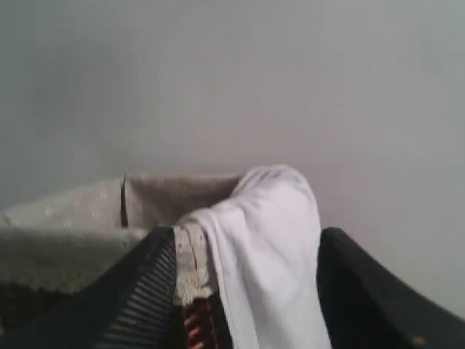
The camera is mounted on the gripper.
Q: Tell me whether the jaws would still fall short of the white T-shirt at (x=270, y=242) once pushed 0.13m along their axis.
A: yes
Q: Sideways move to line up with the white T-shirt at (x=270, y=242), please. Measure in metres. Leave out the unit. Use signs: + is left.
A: -0.024
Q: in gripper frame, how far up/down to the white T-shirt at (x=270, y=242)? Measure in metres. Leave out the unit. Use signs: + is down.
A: 0.128
